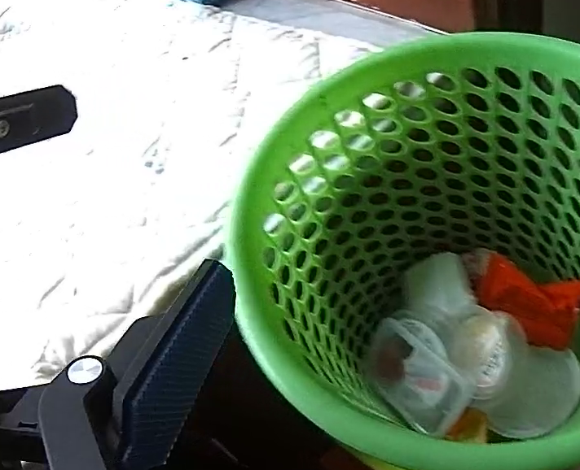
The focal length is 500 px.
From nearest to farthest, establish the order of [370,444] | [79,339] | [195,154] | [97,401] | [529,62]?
[97,401] → [370,444] → [529,62] → [79,339] → [195,154]

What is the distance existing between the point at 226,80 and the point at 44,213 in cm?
21.1

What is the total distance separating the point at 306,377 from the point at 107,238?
0.756 feet

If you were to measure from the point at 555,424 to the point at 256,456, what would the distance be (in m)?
0.272

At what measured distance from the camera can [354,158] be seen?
0.340m

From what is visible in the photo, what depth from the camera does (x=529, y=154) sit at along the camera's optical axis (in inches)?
13.45

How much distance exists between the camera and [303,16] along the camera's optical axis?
0.485 m

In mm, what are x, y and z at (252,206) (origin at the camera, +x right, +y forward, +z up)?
(-21, 272, 15)

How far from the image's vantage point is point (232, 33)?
1.624 feet

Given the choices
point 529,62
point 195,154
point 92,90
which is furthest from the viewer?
point 92,90

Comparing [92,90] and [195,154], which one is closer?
[195,154]

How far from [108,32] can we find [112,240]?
1.248 ft

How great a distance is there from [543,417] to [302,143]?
28.2cm

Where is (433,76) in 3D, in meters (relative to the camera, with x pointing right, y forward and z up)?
(0.097, 0.319, 0.107)

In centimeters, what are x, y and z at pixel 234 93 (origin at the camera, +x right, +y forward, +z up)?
(-5.1, 42.8, 12.1)

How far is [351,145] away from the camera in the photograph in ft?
1.108

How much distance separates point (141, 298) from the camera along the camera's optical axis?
32.9 cm

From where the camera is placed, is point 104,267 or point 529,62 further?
point 104,267

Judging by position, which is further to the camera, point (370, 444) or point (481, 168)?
point (481, 168)

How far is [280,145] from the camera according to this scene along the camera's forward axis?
29.4cm

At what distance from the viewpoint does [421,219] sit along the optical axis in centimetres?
41.0

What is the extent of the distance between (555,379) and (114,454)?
1.246 ft

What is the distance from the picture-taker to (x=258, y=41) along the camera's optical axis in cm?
46.7
